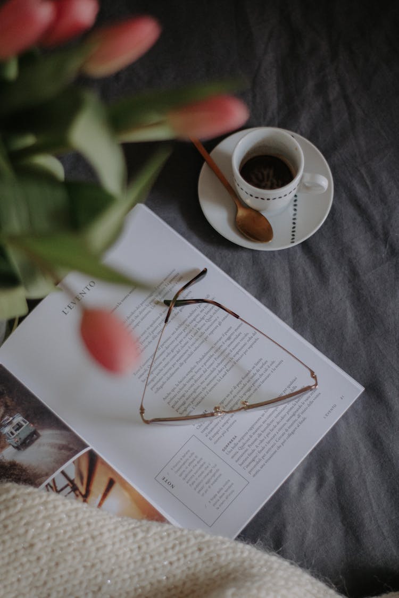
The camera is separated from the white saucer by 0.75 m.
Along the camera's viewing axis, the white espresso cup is 0.74 m out.
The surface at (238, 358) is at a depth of 0.74 m.
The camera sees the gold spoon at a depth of 0.74 m.
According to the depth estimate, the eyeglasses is 0.72 m from the camera.
